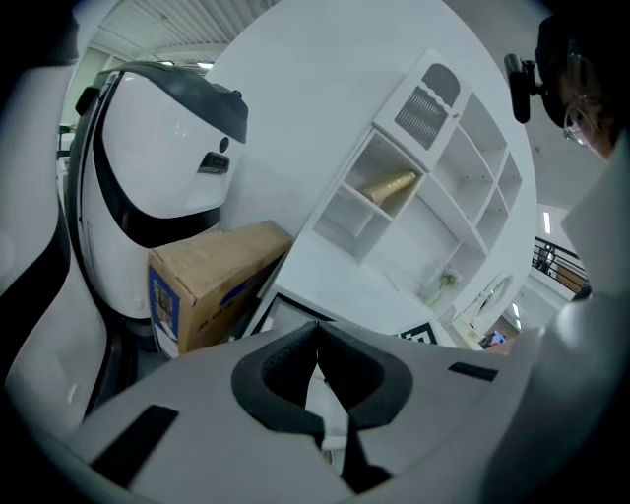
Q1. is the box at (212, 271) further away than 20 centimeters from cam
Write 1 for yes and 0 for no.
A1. 1

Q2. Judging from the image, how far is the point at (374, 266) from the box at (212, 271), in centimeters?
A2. Approximately 89.9 centimeters.

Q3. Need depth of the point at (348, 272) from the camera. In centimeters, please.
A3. Approximately 55.7 centimeters.

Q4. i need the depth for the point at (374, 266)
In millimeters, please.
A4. Approximately 945 millimeters.

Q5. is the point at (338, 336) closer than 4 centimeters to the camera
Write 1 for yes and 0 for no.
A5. 0

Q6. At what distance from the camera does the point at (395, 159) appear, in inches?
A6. Approximately 22.6 inches.

